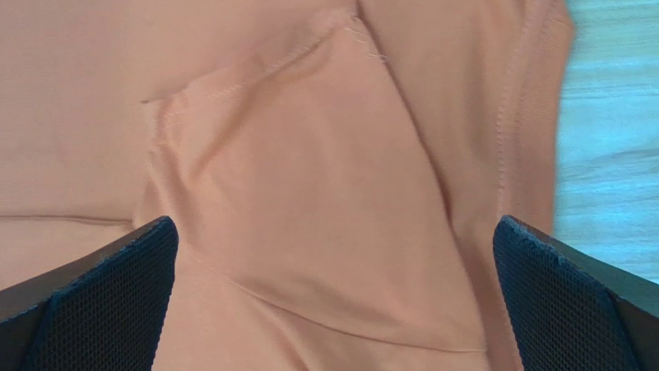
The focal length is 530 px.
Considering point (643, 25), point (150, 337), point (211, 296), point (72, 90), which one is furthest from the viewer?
point (72, 90)

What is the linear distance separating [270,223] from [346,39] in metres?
0.111

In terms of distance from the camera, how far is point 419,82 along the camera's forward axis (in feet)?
0.901

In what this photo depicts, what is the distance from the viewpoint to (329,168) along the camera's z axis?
291 millimetres

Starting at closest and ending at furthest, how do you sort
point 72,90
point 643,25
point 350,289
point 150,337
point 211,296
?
point 150,337 → point 643,25 → point 350,289 → point 211,296 → point 72,90

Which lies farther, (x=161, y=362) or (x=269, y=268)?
(x=161, y=362)

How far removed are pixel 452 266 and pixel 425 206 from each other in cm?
3.3

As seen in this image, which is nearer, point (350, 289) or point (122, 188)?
point (350, 289)

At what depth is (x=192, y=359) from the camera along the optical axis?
1.049 feet

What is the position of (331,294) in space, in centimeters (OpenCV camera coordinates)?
(0.1, 5.9, 29.2)

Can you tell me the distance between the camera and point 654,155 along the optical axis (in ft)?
0.790

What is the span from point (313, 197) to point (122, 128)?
135 mm

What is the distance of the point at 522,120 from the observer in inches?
10.20

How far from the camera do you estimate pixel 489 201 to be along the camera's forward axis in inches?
10.42

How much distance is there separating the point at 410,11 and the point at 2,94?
0.283 m

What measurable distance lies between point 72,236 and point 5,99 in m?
0.109

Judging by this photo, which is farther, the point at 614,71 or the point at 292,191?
the point at 292,191

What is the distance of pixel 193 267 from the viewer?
1.045 ft

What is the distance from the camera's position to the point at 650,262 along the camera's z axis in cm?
24.2

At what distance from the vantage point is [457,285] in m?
0.270

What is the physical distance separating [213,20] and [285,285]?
160mm

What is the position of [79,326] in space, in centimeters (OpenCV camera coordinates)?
(-4.5, 2.5, 9.8)

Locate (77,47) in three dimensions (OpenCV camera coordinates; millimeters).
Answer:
(-164, -90, 344)
